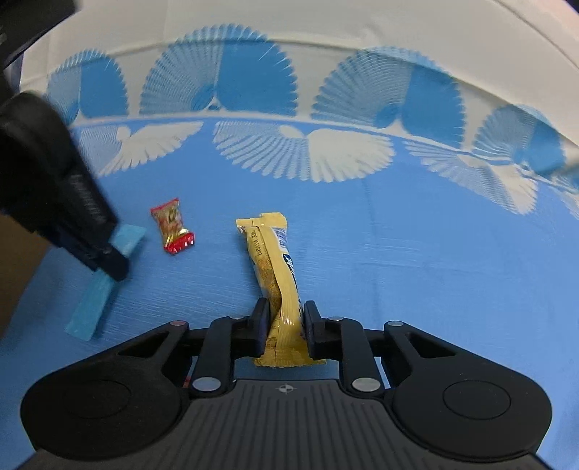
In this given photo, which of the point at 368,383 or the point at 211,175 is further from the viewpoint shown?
the point at 211,175

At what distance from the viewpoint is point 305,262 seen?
210mm

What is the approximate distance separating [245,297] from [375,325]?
0.092m

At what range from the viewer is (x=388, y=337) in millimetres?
85

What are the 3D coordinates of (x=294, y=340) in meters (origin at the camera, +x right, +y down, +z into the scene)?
(0.003, 0.046, 0.120)

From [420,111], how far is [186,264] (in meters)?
0.411

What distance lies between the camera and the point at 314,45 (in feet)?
1.077

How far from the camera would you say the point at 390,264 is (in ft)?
0.693

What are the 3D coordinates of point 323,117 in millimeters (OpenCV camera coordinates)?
(57, -196, 391)

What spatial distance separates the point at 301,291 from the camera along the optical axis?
19.1 cm

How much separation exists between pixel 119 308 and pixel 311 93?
1.249ft

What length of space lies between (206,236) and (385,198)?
0.187 m

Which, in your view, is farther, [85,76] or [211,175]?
[85,76]

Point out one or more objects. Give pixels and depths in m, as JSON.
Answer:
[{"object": "yellow bar", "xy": [279, 275], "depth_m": 0.145}]

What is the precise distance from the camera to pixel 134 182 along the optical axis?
0.289m

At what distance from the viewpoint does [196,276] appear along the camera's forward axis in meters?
0.197

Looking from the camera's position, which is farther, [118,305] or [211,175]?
[211,175]

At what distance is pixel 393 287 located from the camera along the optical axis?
0.194m
